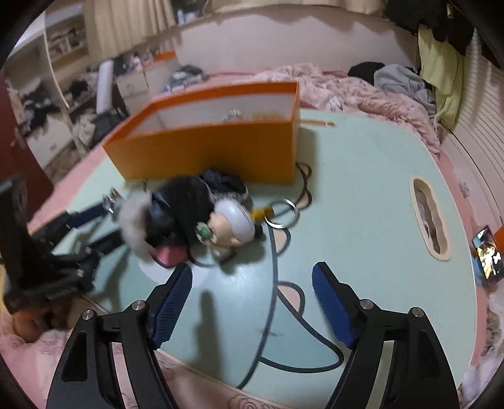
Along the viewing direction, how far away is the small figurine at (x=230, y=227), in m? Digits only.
0.133
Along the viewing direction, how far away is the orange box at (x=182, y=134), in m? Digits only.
0.164
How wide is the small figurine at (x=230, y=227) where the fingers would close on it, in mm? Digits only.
37
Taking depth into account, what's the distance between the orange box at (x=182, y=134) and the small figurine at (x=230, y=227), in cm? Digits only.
10.3
